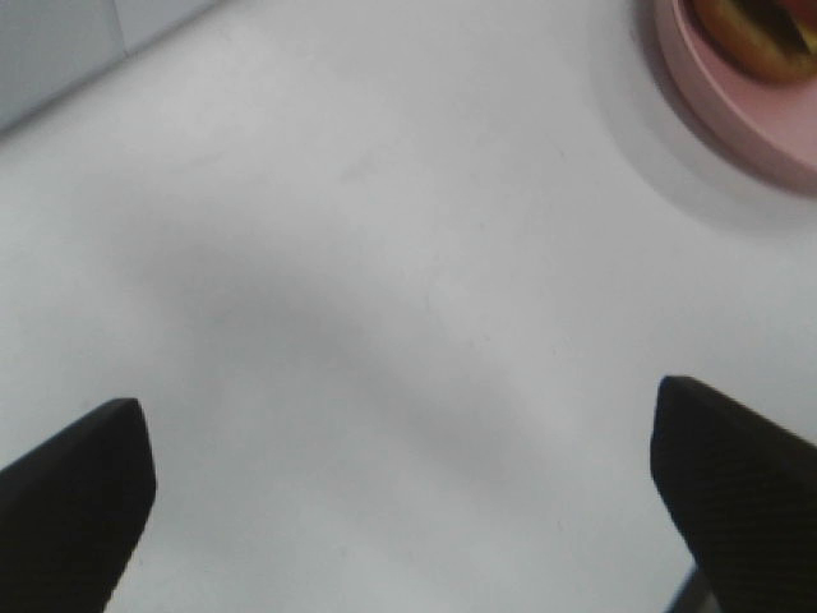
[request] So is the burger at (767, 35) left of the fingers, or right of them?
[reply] right
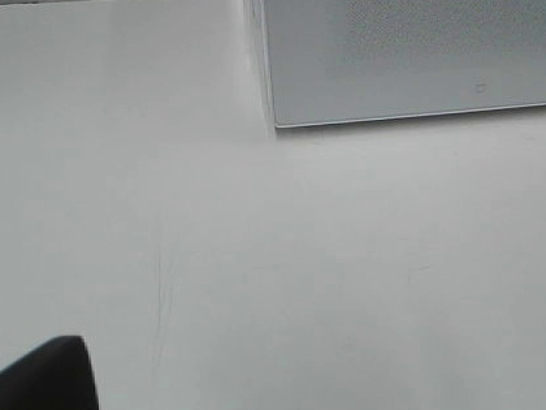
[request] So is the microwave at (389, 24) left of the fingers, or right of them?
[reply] right
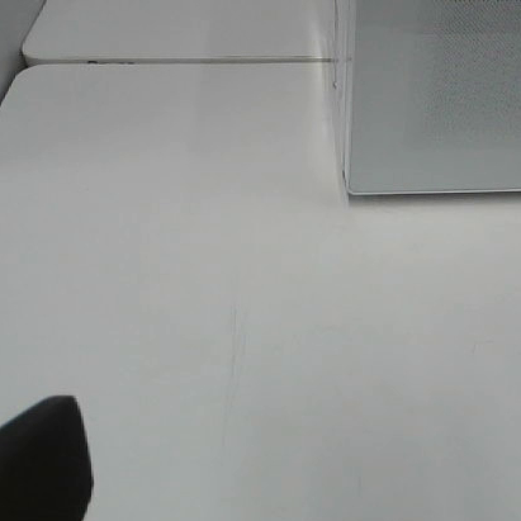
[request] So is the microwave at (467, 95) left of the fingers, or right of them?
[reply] right
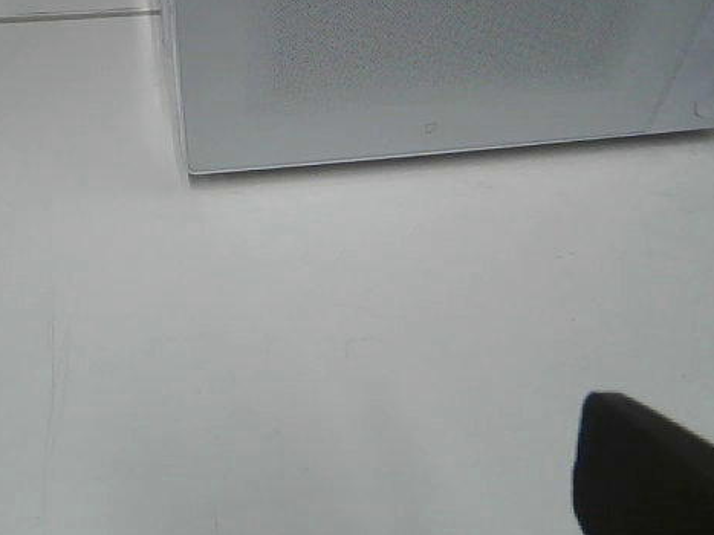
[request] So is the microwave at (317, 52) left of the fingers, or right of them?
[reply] right
